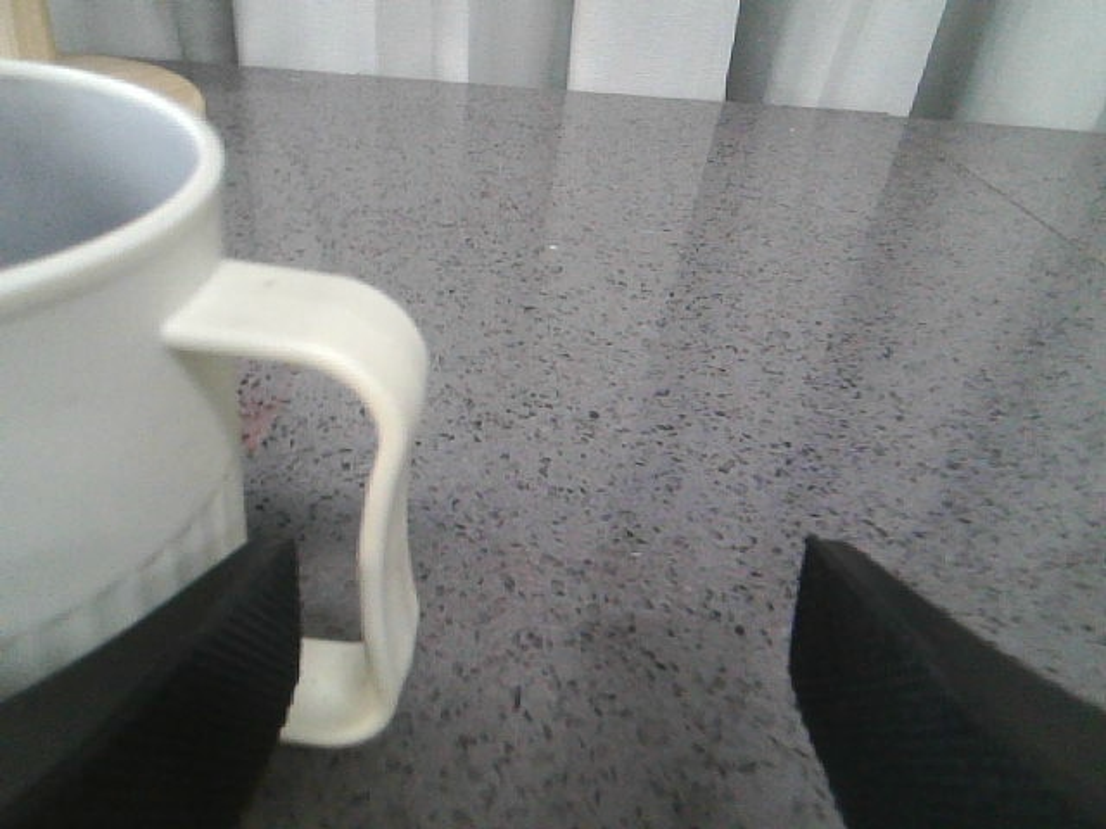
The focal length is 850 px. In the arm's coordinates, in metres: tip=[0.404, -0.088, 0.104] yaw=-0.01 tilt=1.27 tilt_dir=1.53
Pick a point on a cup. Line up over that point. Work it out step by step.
Cup: at (128, 318)
Where the gripper would land: (543, 795)
Error right in the picture ≈ -0.050 m
Error up in the picture ≈ 0.001 m
Picture right, in the arm's axes = (cos(yaw), sin(yaw)) = (cos(-0.01), sin(-0.01)) = (1.000, -0.010)
Picture up, in the arm's axes = (-sin(yaw), cos(yaw)) = (0.010, 1.000)
Move = error right · picture right + error up · picture up = -0.050 · (1.000, -0.010) + 0.001 · (0.010, 1.000) = (-0.050, 0.002) m
Target = tip + move = (0.404, -0.088) + (-0.050, 0.002) = (0.354, -0.086) m
Distance to move = √((-0.050)² + 0.002²) = 0.050 m
Lined up before moving (within 0.02 m)? 0.050 ≥ 0.02, so no
